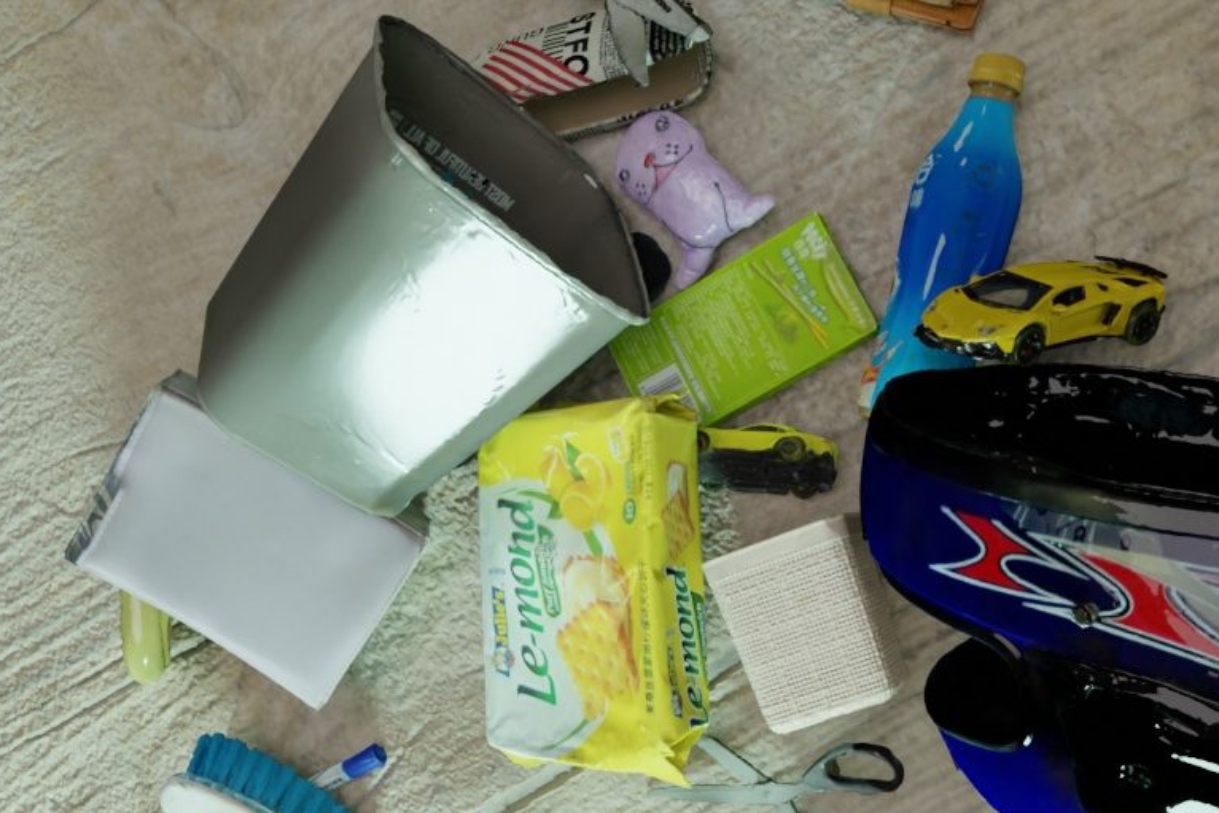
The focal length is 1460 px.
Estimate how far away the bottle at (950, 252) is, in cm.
85.6
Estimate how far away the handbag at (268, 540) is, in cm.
96.0
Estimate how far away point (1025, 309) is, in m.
0.785
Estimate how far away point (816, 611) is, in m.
0.830
